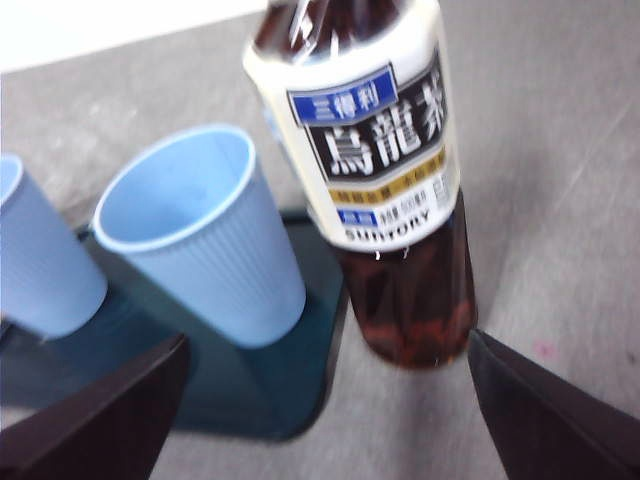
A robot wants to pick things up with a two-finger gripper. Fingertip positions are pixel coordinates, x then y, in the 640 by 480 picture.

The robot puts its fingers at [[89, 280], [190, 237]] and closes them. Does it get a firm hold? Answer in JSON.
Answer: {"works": true}

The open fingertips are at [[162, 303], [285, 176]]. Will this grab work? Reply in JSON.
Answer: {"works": true}

